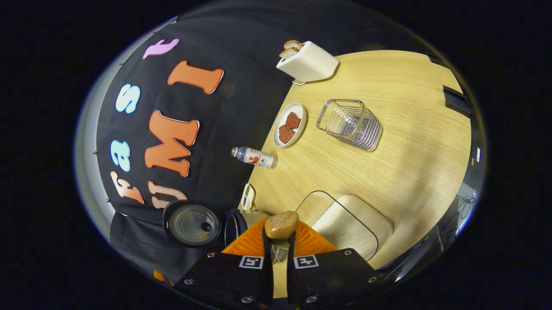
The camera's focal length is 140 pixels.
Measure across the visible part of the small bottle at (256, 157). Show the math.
Actual span ≈ 18.8 cm
Endpoints: (231, 150), (276, 163)
Span in pixels = sqrt((276 - 231)^2 + (163 - 150)^2) = 47 px
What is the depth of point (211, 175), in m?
0.770
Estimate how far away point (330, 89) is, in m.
0.376
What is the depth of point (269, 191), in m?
0.569
